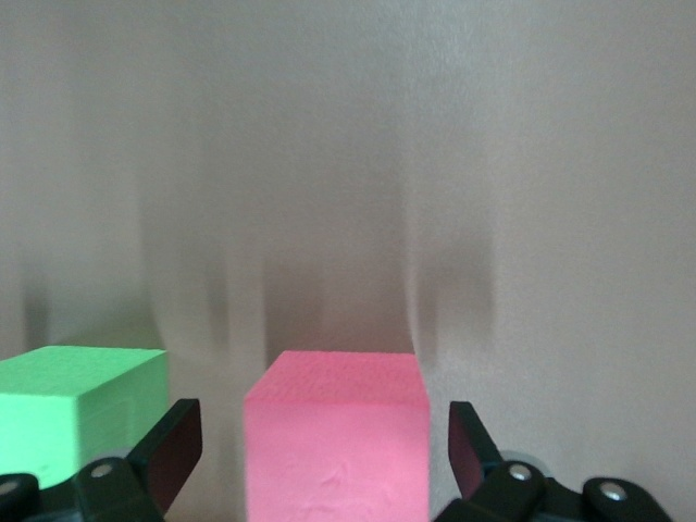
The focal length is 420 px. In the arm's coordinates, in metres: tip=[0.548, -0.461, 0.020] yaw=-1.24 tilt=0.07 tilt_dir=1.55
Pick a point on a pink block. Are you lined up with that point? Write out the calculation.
Pink block: pixel (334, 436)
Going straight down, the gripper lands at: (324, 424)
Gap right in the image ≈ 0.008 m
Gap up in the image ≈ 0.013 m (measured parallel to the ground, though from here the point appears below the landing spot)
Image right, in the arm's axes = (cos(yaw), sin(yaw)) = (cos(-1.24), sin(-1.24)) = (0.325, -0.946)
Image up, in the arm's axes = (-sin(yaw), cos(yaw)) = (0.946, 0.325)
Move = gap right × image right + gap up × image up = 0.008 × (0.325, -0.946) + 0.013 × (0.946, 0.325) = (0.015, -0.003) m
Goal = tip + move = (0.548, -0.461) + (0.015, -0.003) = (0.563, -0.464) m
Length of the move = √(0.015² + (-0.003)²) = 0.015 m
Lined up (within 0.02 m)? 0.015 < 0.02, so yes
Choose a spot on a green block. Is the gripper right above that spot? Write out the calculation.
Green block: pixel (79, 408)
Going straight down, the gripper lands at: (324, 424)
Gap right in the image ≈ -0.081 m
Gap up in the image ≈ 0.017 m
Image right, in the arm's axes = (cos(yaw), sin(yaw)) = (cos(-1.24), sin(-1.24)) = (0.325, -0.946)
Image up, in the arm's axes = (-sin(yaw), cos(yaw)) = (0.946, 0.325)
Move = gap right × image right + gap up × image up = -0.081 × (0.325, -0.946) + 0.017 × (0.946, 0.325) = (-0.010, 0.082) m
Goal = tip + move = (0.548, -0.461) + (-0.010, 0.082) = (0.538, -0.379) m
Length of the move = √((-0.010)² + 0.082²) = 0.083 m
Lined up (within 0.02 m)? 0.083 ≥ 0.02, so no
